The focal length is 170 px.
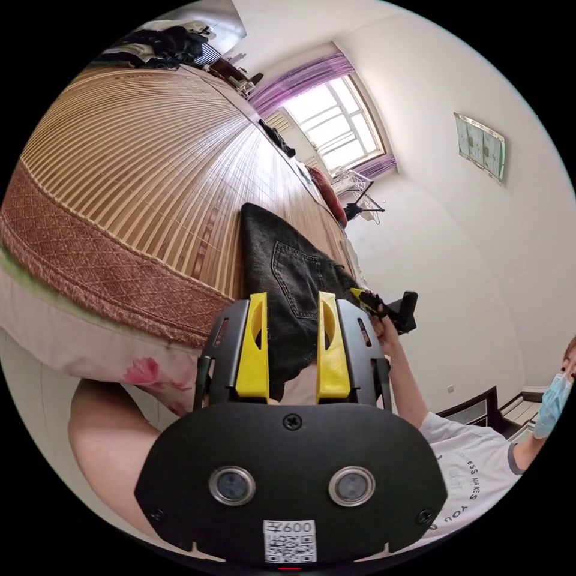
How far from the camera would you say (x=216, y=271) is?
26.4 cm

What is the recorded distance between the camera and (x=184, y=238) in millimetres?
226

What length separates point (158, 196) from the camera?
0.644ft

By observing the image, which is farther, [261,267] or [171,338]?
[261,267]

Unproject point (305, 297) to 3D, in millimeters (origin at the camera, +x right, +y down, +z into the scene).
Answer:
(37, 10, 419)

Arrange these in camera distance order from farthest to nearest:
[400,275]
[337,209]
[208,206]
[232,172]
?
[400,275] > [337,209] > [232,172] > [208,206]

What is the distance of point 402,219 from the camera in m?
4.139

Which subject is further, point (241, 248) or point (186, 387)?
point (241, 248)

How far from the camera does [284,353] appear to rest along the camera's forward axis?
294mm

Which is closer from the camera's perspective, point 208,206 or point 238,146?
point 208,206

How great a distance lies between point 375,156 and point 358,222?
9.315 ft

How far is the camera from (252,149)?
0.659 meters

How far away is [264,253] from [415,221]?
5501mm

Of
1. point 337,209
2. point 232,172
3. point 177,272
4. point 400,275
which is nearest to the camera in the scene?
point 177,272

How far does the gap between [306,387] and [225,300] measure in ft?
1.204

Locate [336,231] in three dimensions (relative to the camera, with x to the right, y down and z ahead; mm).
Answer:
(461, -623, 1601)

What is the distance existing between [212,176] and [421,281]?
4624 millimetres

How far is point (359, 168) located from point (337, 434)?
7155 mm

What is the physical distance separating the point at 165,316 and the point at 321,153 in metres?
6.684

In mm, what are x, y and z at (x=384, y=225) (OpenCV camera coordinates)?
(2845, -2057, 4437)

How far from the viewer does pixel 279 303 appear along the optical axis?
0.321 meters

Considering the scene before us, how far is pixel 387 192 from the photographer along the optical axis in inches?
186.38

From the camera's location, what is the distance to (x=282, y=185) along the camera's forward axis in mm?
819
